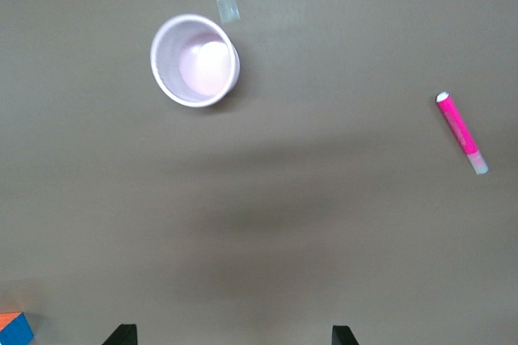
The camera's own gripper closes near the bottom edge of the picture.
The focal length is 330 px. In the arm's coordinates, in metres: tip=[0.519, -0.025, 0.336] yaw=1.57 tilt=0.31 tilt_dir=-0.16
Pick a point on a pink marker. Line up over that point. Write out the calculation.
Pink marker: at (444, 100)
Spot straight below the gripper: (260, 160)
Offset right in the image ≈ 0.244 m
Offset up in the image ≈ 0.082 m
Image right, in the arm's axes = (cos(yaw), sin(yaw)) = (cos(1.57), sin(1.57)) = (0.001, 1.000)
Image up, in the arm's axes = (-sin(yaw), cos(yaw)) = (-1.000, 0.001)
Move = offset right × image right + offset up × image up = 0.244 × (0.001, 1.000) + 0.082 × (-1.000, 0.001) = (-0.082, 0.244) m
Goal = tip + move = (0.519, -0.025) + (-0.082, 0.244) = (0.437, 0.219) m
Distance to move = √((-0.082)² + 0.244²) = 0.257 m
Already lined up (within 0.02 m)? 0.257 ≥ 0.02, so no
